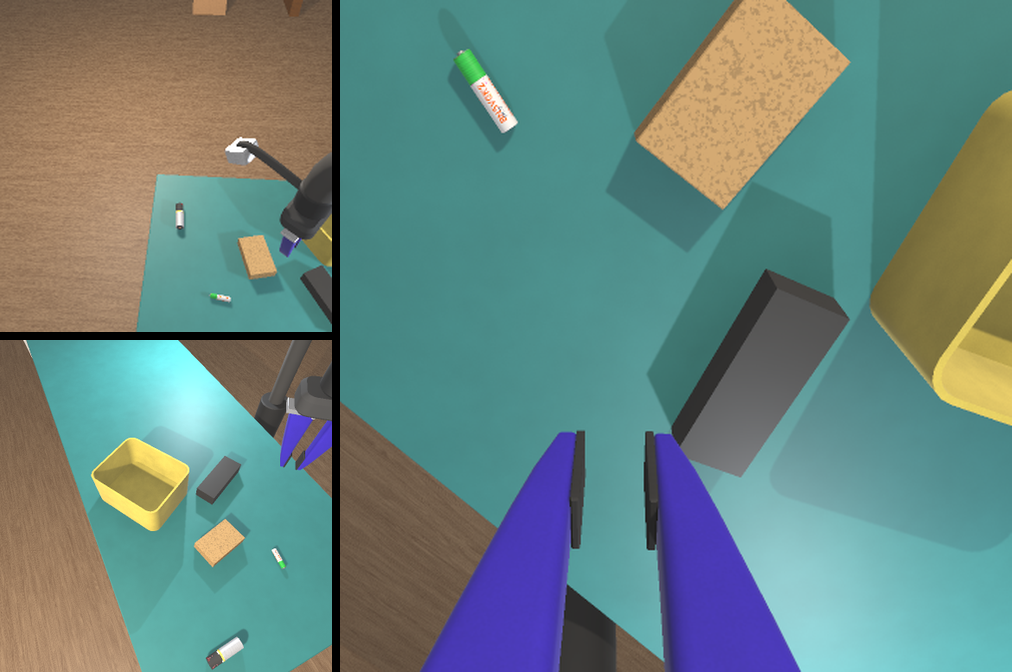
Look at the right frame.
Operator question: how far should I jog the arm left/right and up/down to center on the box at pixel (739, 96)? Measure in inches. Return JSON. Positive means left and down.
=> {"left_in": -2.4, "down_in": -2.6}
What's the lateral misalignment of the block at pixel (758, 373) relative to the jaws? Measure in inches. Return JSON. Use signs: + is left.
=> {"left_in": -3.5}
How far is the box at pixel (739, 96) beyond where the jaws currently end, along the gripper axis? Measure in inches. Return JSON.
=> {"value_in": 8.0}
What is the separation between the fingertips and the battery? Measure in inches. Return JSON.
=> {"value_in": 9.3}
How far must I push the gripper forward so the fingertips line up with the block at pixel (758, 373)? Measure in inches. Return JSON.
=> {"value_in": 7.8}
